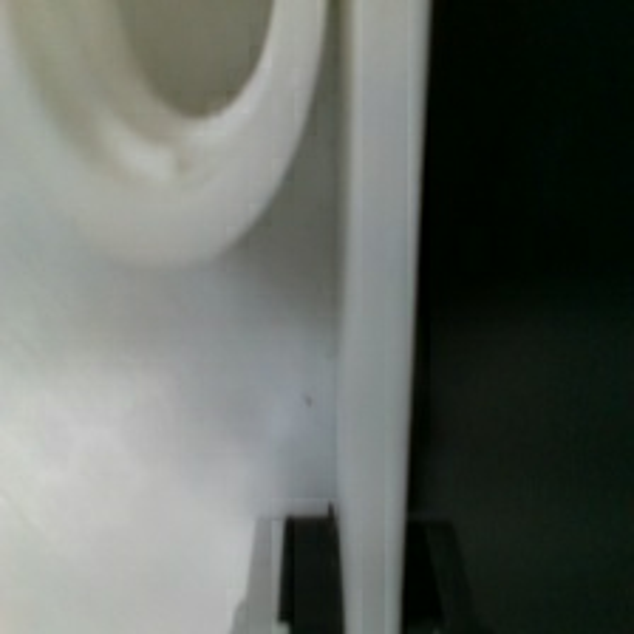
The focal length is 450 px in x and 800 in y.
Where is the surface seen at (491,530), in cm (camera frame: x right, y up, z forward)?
(3.6, -2.6, 9.6)

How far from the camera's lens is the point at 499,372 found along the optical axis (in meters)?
0.088

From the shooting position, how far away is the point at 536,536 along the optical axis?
9.7cm

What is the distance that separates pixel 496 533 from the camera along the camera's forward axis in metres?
0.096

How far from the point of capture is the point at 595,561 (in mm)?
98

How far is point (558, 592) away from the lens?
0.100 meters

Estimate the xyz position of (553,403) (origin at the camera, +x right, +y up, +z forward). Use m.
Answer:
(0.046, -0.010, 0.089)

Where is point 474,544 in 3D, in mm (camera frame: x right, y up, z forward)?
(33, -28, 97)

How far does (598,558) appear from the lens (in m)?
0.098

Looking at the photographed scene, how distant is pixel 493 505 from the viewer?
95 mm

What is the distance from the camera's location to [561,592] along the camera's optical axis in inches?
3.93

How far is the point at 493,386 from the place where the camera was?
0.290ft
